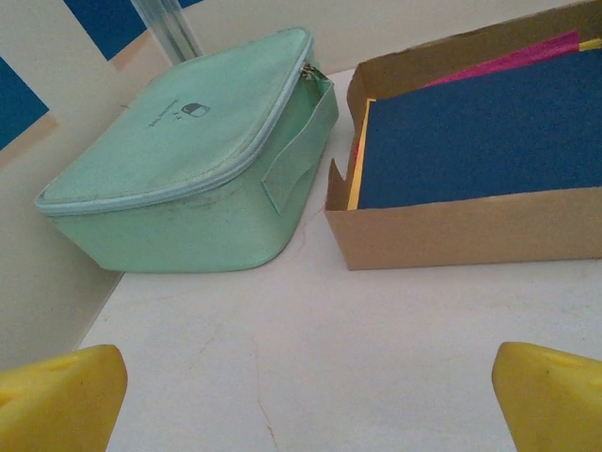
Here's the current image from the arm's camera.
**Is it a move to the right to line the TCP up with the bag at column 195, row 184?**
No.

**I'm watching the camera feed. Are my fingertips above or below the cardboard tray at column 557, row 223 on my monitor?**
Below.

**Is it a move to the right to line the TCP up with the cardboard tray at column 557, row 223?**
Yes.

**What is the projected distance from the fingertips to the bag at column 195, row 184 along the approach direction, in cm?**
About 16.2cm.

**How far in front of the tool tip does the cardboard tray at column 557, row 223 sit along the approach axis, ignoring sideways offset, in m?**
About 0.103m.

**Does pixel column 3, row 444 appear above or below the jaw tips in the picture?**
Below.

